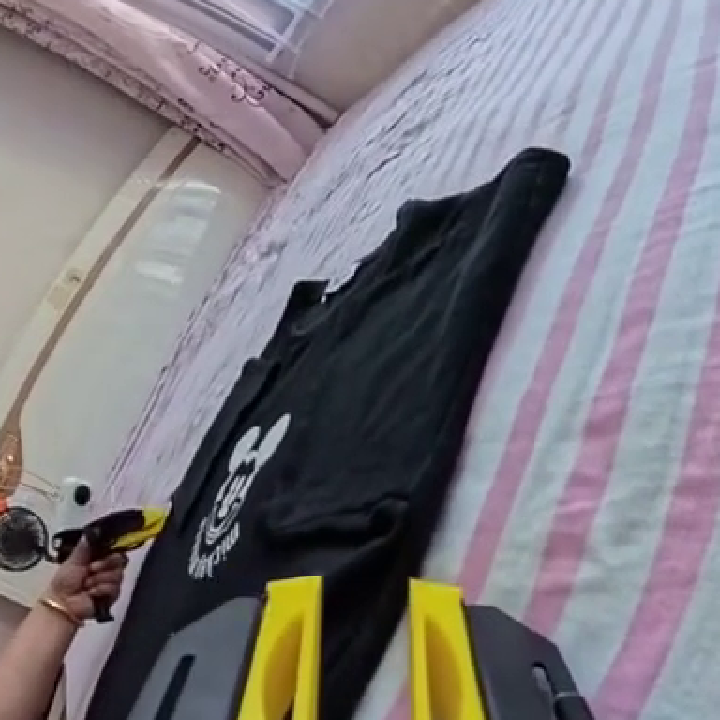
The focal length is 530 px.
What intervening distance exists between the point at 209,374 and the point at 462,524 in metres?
1.098

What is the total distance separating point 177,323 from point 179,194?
61.6cm

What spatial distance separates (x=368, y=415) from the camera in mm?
320

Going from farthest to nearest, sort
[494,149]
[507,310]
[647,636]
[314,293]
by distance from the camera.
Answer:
[314,293]
[494,149]
[507,310]
[647,636]

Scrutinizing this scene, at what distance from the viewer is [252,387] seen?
2.260 feet

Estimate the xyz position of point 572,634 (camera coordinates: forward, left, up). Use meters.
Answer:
(0.124, -0.061, -0.071)

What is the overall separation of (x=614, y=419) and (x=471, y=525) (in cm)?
6.7

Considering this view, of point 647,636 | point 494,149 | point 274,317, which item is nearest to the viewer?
point 647,636

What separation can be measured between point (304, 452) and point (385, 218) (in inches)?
13.40

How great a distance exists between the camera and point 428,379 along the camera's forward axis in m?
0.266

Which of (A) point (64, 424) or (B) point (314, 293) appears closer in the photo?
(B) point (314, 293)

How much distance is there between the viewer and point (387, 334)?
387 mm

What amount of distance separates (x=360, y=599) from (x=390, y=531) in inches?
1.32

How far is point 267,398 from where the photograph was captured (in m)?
0.595

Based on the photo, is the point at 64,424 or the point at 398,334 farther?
the point at 64,424

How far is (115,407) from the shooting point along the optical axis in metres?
1.972

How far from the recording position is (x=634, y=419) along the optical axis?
0.159m

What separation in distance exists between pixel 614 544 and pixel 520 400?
0.295 feet

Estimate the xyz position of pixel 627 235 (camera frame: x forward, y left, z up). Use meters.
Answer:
(0.228, -0.116, 0.064)

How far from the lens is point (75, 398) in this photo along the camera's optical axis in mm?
1920

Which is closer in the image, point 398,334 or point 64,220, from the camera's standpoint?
point 398,334

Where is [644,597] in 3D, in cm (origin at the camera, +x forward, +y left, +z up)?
(11.5, -7.5, -5.5)

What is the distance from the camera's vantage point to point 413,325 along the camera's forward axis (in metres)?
0.356
